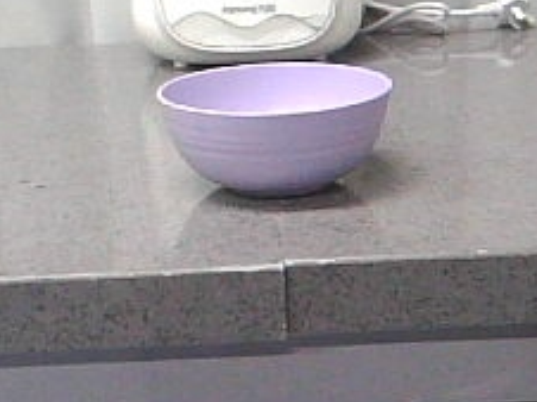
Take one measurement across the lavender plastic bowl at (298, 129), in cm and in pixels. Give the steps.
Actual size: about 11.4 cm
Edge pixels: (169, 129), (378, 129)
Apparent size = 378 - 169 = 209 px
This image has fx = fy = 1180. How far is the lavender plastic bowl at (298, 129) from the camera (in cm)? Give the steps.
Distance from the camera = focal length * actual size / apparent size = 1180 * 11.4 / 209 = 64.4 cm
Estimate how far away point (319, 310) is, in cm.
57.2
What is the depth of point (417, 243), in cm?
58.1
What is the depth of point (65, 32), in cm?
117.4
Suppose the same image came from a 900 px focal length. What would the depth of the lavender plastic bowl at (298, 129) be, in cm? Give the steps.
Distance from the camera = focal length * actual size / apparent size = 900 * 11.4 / 209 = 49.1 cm
